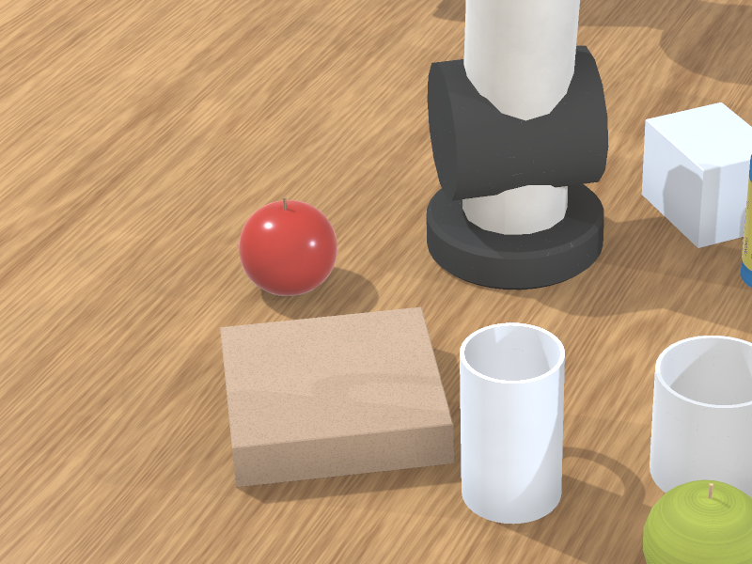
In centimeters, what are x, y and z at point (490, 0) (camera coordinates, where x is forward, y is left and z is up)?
(132.4, -8.3, 20.4)

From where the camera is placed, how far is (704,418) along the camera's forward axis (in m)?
1.177

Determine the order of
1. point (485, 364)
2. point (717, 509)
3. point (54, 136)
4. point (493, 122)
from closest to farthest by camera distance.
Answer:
point (717, 509) → point (485, 364) → point (493, 122) → point (54, 136)

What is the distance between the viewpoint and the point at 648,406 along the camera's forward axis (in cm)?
131.1

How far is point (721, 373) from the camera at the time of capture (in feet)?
4.099

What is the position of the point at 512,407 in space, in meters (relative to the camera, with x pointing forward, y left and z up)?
(1.157, -0.086, -0.079)

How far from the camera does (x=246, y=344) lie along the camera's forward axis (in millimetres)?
1332

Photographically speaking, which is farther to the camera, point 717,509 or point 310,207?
point 310,207

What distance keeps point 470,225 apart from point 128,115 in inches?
16.34

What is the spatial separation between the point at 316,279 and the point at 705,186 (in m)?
0.319

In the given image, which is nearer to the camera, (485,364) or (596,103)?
(485,364)

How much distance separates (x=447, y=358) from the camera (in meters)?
1.369

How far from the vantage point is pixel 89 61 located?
5.956 feet

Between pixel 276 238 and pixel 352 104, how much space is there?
345 mm

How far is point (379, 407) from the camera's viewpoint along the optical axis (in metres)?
1.263

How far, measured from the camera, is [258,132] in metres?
1.679

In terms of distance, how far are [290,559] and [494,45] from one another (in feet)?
1.358
